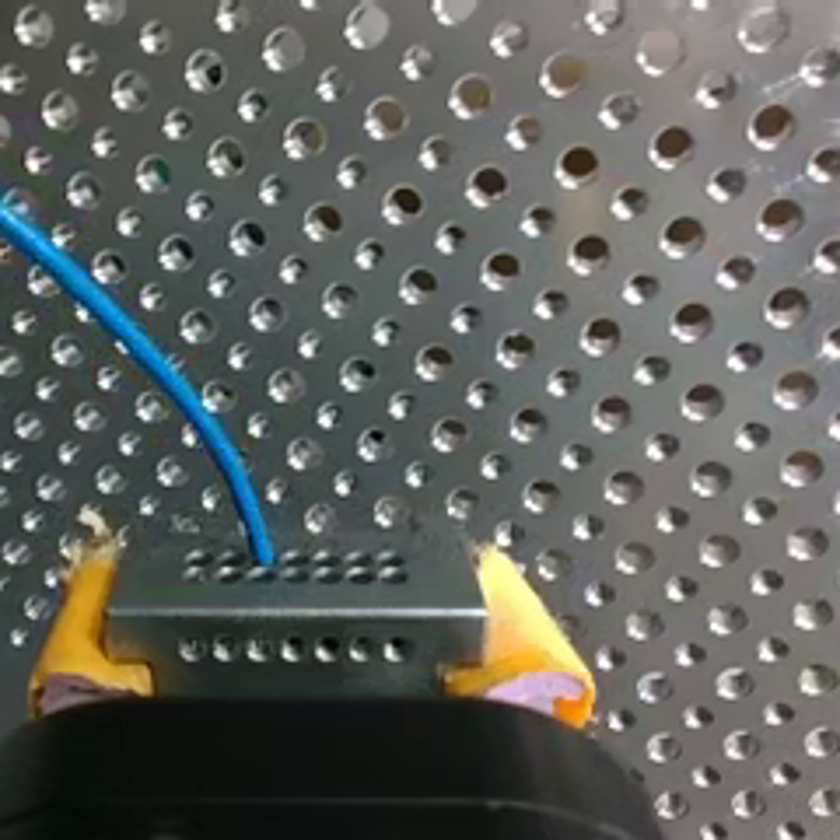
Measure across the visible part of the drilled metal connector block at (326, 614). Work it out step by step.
True size ≈ 3.9 cm
Edge pixels: (109, 620), (483, 611)
Size in pixels = sqrt((483 - 109)^2 + (620 - 611)^2) = 374 px
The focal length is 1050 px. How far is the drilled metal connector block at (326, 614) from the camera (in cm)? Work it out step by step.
Distance = focal length * true size / size in pixels = 1050 * 3.9 / 374 = 10.9 cm
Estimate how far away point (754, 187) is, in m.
0.230
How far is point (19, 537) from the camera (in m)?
0.325
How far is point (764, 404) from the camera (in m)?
0.248
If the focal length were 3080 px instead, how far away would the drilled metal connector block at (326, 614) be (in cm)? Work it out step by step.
Distance = focal length * true size / size in pixels = 3080 * 3.9 / 374 = 32.1 cm
